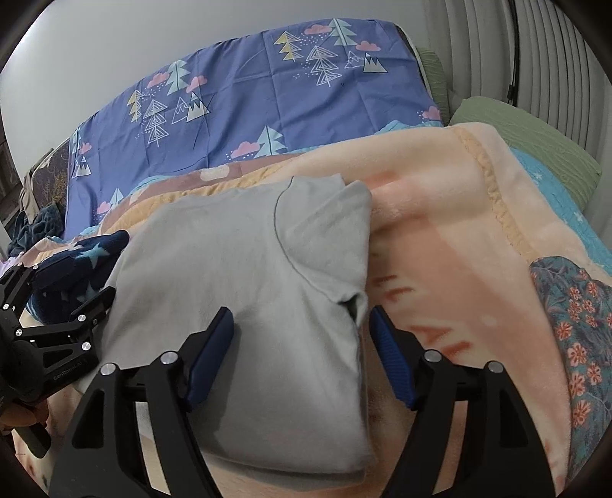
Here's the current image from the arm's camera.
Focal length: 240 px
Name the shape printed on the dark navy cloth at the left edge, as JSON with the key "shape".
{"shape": "star"}
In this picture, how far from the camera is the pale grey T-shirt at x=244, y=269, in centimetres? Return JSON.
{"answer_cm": 14.4}
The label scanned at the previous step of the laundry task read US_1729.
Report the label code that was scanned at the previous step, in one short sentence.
The scanned label code was US_1729.
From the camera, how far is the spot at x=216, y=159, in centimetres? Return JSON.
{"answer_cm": 63.8}
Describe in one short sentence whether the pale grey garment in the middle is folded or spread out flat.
The pale grey garment is folded.
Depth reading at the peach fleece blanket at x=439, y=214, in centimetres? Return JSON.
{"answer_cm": 24.8}
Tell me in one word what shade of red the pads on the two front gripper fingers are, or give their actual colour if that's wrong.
Blue
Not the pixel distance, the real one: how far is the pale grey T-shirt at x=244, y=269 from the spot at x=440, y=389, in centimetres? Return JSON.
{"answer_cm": 12.3}
